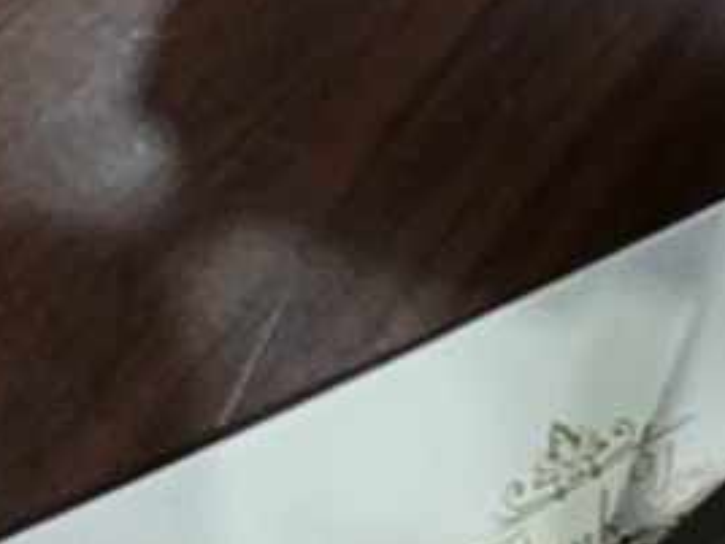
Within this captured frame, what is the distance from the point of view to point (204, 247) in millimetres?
91

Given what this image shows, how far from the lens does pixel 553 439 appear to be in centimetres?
10.2

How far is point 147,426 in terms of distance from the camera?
0.090 m

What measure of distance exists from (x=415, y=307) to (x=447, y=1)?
3.4 cm

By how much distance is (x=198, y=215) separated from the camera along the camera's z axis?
3.58 inches

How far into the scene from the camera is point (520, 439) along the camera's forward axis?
101 millimetres

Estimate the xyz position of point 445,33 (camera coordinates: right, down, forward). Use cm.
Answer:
(0.9, -2.6, 9.8)

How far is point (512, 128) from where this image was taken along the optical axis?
0.101 meters

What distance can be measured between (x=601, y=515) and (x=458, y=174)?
44 mm

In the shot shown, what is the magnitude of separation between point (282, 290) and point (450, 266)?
19 mm

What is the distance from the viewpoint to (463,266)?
0.099 metres

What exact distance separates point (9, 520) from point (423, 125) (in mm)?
60

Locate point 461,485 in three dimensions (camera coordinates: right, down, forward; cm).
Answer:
(1.0, 2.4, 9.9)

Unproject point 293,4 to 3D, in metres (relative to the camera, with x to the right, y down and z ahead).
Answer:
(-0.008, -0.028, 0.093)

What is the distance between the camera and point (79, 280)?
0.088 meters

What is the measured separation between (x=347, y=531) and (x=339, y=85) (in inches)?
1.85

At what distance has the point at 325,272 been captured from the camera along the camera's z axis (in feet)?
0.311

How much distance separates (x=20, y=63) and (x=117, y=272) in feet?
0.075
